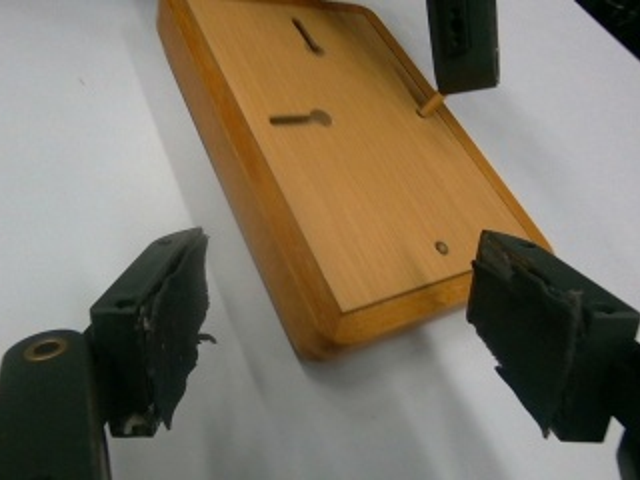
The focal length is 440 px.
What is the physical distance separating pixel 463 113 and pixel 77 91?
0.199m

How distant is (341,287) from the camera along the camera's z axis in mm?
139

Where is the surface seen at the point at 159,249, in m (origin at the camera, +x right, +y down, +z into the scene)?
(-0.032, 0.002, 0.086)

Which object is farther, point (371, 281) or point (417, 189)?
point (417, 189)

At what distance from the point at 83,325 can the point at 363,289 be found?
3.44 inches

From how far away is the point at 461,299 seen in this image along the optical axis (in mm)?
154

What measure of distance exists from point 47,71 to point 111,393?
0.518 ft

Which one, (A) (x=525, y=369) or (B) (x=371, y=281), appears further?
(B) (x=371, y=281)

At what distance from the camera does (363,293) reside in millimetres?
141

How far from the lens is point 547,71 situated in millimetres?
318

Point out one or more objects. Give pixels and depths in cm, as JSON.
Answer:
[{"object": "peg", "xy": [431, 103], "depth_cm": 19.8}, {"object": "board", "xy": [353, 181], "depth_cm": 16.6}]

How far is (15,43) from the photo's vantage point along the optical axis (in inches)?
6.76

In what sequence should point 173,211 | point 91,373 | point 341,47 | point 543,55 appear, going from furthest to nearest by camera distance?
point 543,55 → point 341,47 → point 173,211 → point 91,373

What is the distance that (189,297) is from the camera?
8.7 centimetres

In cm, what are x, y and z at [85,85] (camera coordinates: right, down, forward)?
(-9.7, -6.4, 17.3)

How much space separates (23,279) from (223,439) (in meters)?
0.078

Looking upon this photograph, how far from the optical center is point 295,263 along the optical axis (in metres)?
0.138

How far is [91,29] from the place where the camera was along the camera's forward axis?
0.623ft
